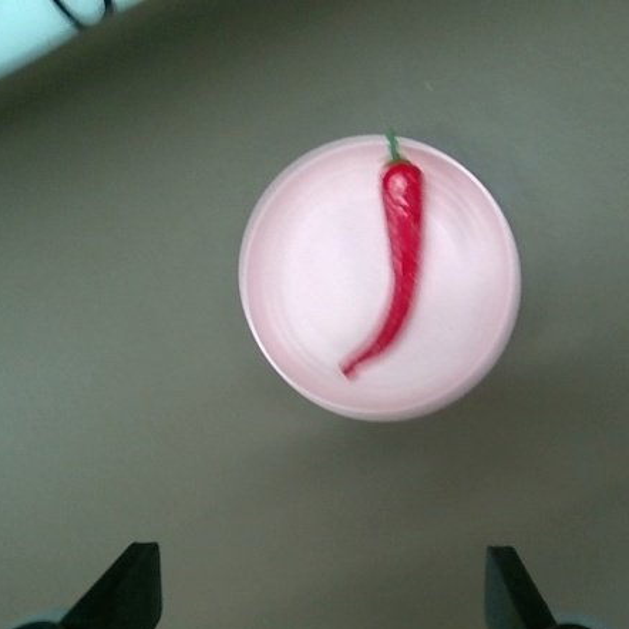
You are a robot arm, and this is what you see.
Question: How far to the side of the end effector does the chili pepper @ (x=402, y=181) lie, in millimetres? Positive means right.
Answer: +39

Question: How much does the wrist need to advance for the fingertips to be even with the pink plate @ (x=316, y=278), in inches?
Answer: 9.9

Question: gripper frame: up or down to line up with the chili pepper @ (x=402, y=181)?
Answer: up

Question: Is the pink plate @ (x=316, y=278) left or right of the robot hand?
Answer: left

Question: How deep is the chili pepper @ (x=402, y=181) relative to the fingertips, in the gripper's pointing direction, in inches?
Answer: 9.1

